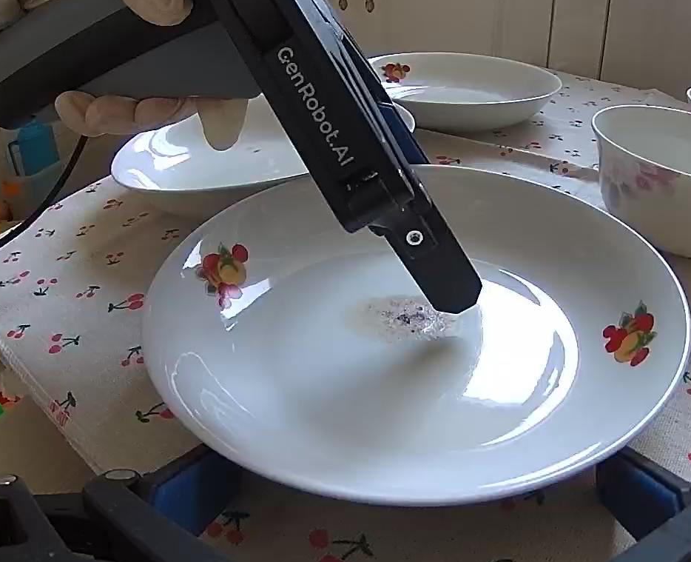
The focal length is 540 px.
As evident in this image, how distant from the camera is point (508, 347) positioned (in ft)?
0.537

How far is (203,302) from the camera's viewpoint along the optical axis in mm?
174

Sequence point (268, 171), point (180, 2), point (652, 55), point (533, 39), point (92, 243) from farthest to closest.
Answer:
1. point (533, 39)
2. point (652, 55)
3. point (268, 171)
4. point (92, 243)
5. point (180, 2)

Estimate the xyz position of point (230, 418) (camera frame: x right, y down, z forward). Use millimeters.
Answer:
(-30, 34, 135)

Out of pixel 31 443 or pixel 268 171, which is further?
pixel 268 171

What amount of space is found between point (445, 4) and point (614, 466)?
889 millimetres

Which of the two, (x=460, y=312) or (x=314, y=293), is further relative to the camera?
(x=314, y=293)

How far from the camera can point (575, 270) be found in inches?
7.12

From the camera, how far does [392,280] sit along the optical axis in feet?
0.633

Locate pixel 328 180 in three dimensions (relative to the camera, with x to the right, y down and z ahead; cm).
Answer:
(-0.5, -2.6, 14.0)

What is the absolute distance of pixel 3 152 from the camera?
1.530 meters

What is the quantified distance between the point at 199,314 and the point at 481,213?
0.112 m

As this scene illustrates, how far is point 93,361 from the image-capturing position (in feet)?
0.657

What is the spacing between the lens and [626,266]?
16.6 cm

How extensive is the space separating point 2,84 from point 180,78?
0.260 ft

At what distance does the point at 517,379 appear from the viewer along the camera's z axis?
0.153 m

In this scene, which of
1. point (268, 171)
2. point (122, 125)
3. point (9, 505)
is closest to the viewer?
point (9, 505)

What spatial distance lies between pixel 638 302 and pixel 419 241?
7.1 cm

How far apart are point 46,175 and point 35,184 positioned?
56 mm

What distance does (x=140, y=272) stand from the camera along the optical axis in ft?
0.841

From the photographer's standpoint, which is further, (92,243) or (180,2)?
(92,243)

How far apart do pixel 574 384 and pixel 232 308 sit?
0.110m

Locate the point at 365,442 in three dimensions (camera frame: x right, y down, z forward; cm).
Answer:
(0.5, 4.2, 14.1)
